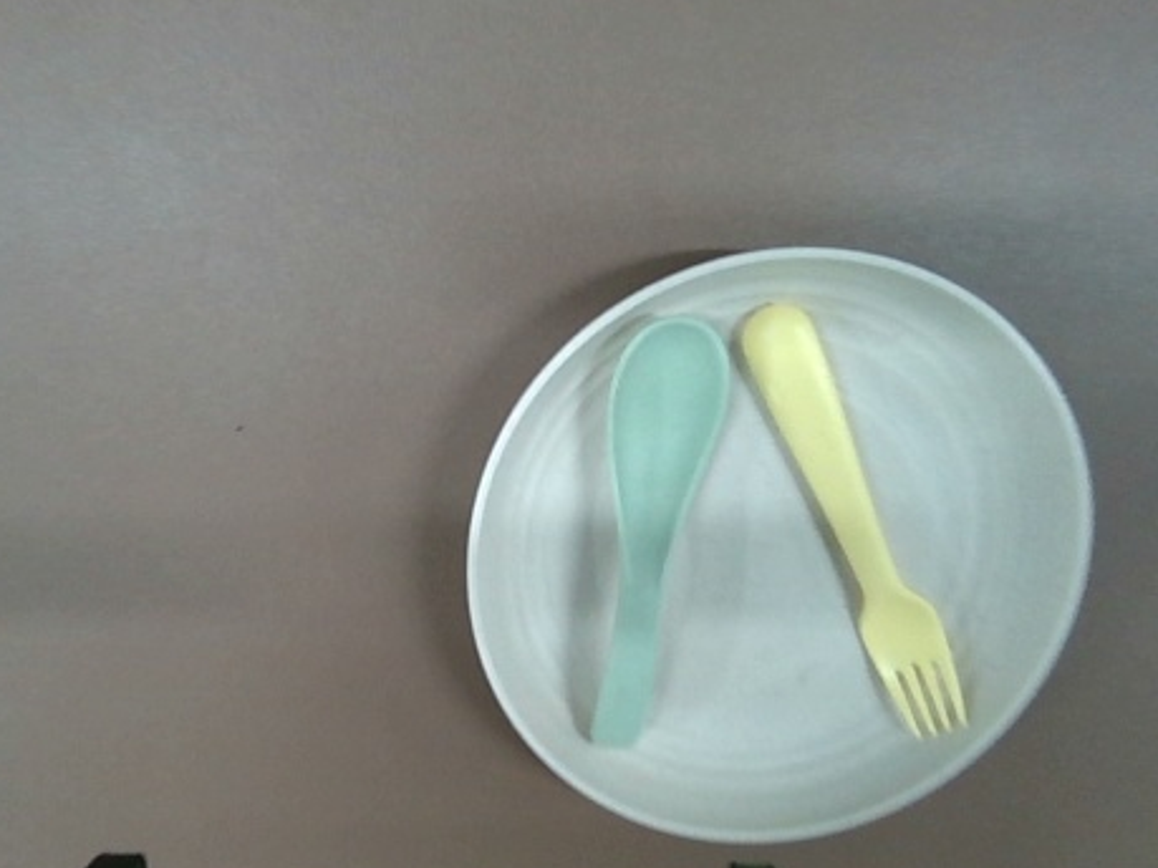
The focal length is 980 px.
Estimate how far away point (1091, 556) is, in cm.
34.1
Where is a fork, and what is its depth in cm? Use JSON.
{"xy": [899, 624], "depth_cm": 33.6}
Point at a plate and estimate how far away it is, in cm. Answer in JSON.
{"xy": [775, 740], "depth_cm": 35.6}
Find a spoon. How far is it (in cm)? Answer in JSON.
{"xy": [674, 372], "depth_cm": 30.0}
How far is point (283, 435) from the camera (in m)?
0.32
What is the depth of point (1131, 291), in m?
0.31
